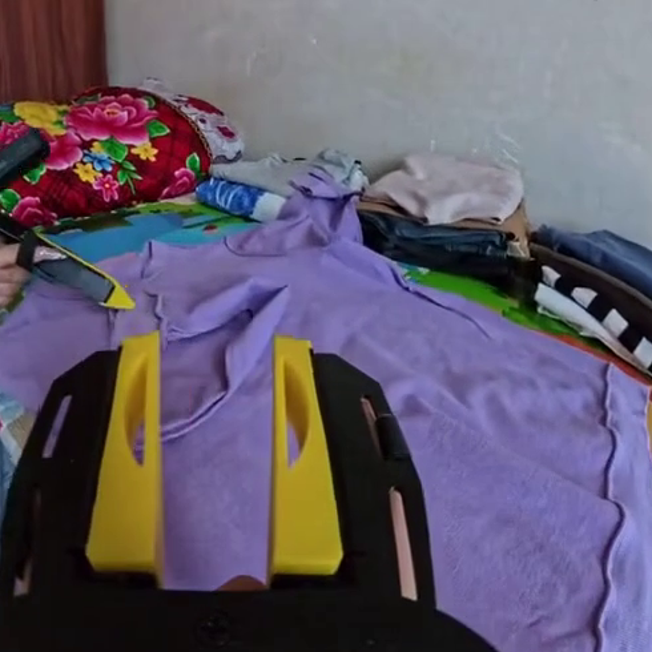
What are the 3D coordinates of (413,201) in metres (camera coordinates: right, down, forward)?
(0.193, -0.258, 0.781)

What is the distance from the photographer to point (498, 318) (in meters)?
0.606

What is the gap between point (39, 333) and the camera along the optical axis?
37.5 cm

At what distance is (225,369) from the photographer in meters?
0.385

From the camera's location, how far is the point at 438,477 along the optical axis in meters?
0.309

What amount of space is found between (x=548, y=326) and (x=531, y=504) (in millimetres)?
457

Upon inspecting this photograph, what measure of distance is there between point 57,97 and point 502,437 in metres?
2.056

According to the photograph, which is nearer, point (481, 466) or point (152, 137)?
point (481, 466)

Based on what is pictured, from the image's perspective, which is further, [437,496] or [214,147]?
[214,147]

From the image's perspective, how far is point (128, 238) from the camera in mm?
743

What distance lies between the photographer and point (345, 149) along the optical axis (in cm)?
119.6

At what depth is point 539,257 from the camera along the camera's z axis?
71.3 centimetres

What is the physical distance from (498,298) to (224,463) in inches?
24.76

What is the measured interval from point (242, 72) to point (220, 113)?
0.188m

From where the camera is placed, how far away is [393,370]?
42.5 centimetres

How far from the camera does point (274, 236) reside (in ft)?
2.370

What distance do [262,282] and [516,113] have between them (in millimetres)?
930

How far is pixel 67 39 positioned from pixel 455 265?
6.289 feet

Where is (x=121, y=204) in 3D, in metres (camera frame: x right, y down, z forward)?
(-0.556, -0.356, 0.913)

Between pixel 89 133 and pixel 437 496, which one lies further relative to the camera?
pixel 89 133

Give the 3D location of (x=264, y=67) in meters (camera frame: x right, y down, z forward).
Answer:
(-0.165, -0.940, 1.178)

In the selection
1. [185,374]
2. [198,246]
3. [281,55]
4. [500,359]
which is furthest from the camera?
[281,55]

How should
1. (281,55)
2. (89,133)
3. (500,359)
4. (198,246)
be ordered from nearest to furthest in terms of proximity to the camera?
1. (500,359)
2. (198,246)
3. (89,133)
4. (281,55)
